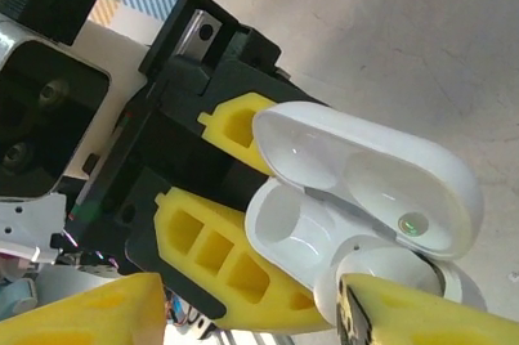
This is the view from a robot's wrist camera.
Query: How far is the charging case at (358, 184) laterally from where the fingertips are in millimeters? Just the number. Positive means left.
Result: -23
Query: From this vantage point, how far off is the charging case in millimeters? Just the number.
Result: 108
